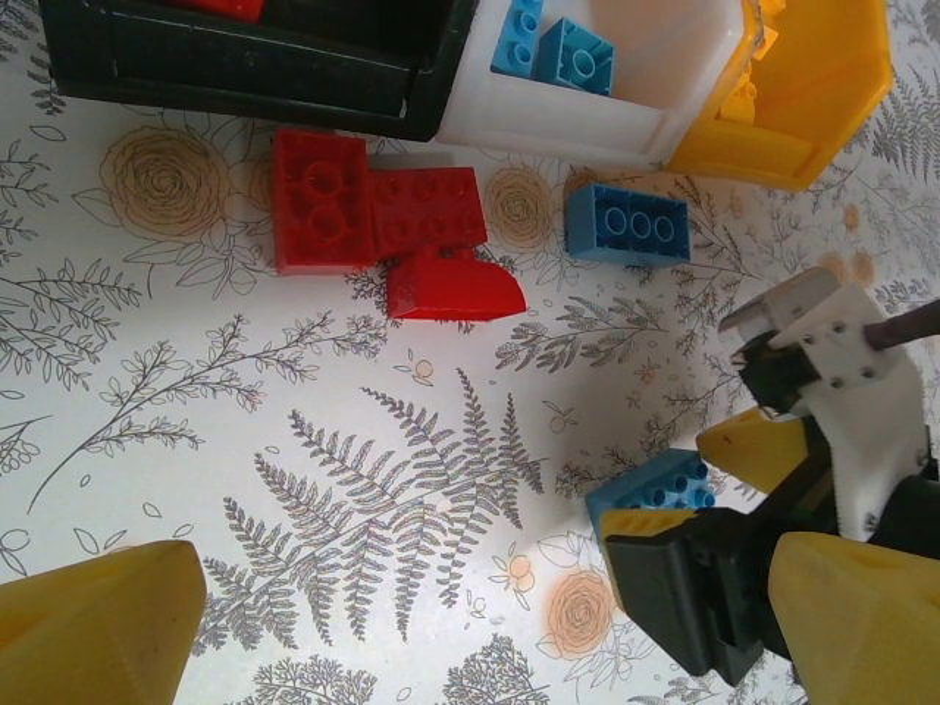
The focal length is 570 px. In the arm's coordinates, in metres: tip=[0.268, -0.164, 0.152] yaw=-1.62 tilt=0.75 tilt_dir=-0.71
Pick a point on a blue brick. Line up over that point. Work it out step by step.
Blue brick: pixel (627, 223)
Going straight down, the gripper lands at: (299, 486)
Error right in the picture ≈ 0.146 m
Error up in the picture ≈ 0.116 m
Picture right, in the arm's axes = (cos(yaw), sin(yaw)) = (cos(-1.62), sin(-1.62)) = (-0.049, -0.999)
Picture up, in the arm's axes = (-sin(yaw), cos(yaw)) = (0.999, -0.049)
Move = error right * picture right + error up * picture up = 0.146 * (-0.049, -0.999) + 0.116 * (0.999, -0.049) = (0.109, -0.152) m
New position = tip + move = (0.268, -0.164) + (0.109, -0.152) = (0.377, -0.316) m
Distance to move = sqrt(0.109^2 + (-0.152)^2) = 0.187 m
Lined up already (within 0.02 m)? 0.187 >= 0.02, so no
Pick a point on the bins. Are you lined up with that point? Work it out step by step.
Bins: pixel (588, 132)
Going straight down, the gripper lands at: (299, 486)
Error right in the picture ≈ 0.109 m
Error up in the picture ≈ 0.146 m
Picture right, in the arm's axes = (cos(yaw), sin(yaw)) = (cos(-1.62), sin(-1.62)) = (-0.049, -0.999)
Picture up, in the arm's axes = (-sin(yaw), cos(yaw)) = (0.999, -0.049)
Move = error right * picture right + error up * picture up = 0.109 * (-0.049, -0.999) + 0.146 * (0.999, -0.049) = (0.141, -0.116) m
New position = tip + move = (0.268, -0.164) + (0.141, -0.116) = (0.409, -0.280) m
Distance to move = sqrt(0.141^2 + (-0.116)^2) = 0.183 m
Lined up (within 0.02 m)? 0.183 >= 0.02, so no
